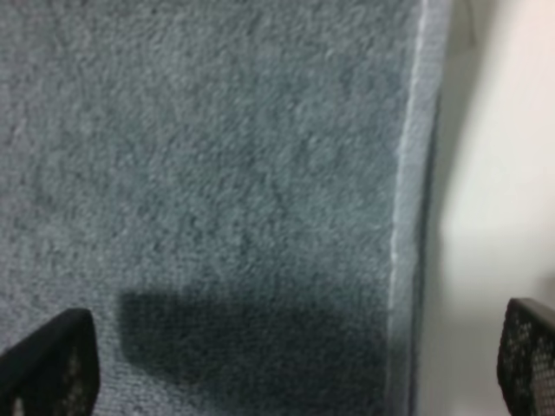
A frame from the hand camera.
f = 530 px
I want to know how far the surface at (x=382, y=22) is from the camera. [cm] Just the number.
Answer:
10.8
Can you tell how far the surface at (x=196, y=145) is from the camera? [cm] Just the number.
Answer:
12.2
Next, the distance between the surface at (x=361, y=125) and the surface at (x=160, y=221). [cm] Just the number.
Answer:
5.3
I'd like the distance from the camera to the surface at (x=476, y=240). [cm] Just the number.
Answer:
13.5
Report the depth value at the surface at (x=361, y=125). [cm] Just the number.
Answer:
11.8
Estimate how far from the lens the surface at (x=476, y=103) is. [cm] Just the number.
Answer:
12.6
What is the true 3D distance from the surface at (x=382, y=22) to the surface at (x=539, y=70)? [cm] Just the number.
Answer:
4.2
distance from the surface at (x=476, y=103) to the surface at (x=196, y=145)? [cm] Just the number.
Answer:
6.7
